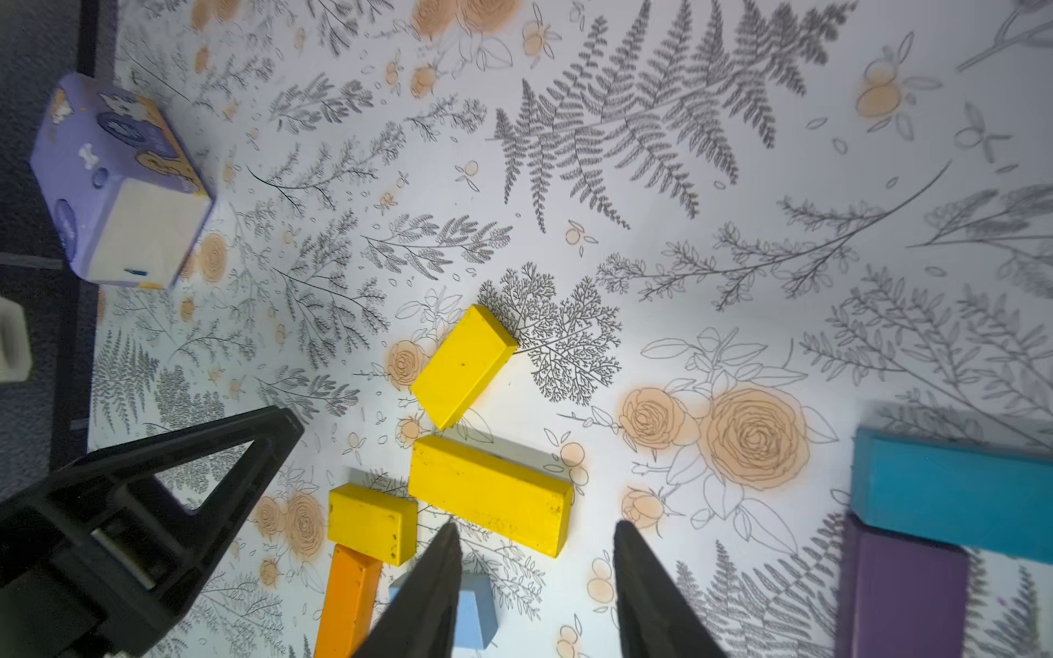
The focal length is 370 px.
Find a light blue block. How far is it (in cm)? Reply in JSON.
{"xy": [956, 494], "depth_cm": 11.7}
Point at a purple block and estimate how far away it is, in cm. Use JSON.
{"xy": [905, 577], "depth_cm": 12.2}
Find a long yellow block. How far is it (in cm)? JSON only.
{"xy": [488, 489], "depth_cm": 18.4}
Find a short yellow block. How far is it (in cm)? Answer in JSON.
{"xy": [371, 517], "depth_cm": 21.6}
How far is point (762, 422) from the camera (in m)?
0.150
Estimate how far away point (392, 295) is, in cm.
22.8
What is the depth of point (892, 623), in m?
0.124
